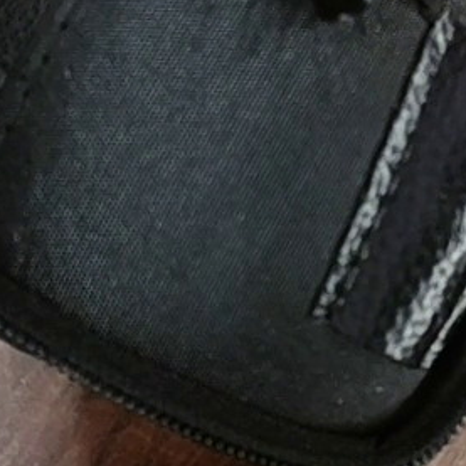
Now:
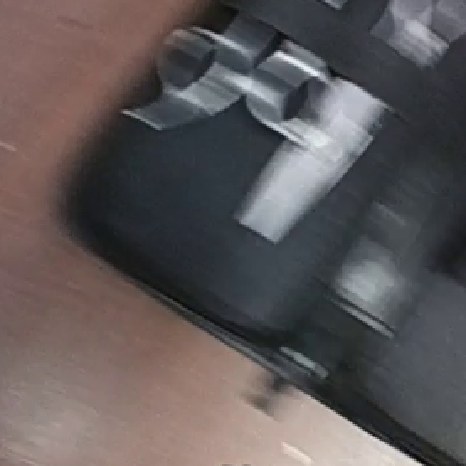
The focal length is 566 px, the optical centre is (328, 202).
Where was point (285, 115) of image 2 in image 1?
out of view
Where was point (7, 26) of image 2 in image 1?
out of view
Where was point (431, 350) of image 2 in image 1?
[106, 104]
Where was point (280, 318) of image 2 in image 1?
out of view
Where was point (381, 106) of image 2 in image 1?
out of view
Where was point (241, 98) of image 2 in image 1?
out of view
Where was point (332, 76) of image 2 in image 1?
out of view
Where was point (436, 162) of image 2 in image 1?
out of view
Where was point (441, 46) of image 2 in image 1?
out of view
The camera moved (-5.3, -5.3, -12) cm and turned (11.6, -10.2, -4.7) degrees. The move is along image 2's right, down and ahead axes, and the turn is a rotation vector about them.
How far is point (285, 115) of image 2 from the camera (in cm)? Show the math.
In image 1: out of view, so can't triangulate
Depth by eye ~ 19.5 cm
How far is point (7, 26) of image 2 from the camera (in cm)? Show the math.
In image 1: out of view, so can't triangulate
Depth by eye ~ 19.7 cm
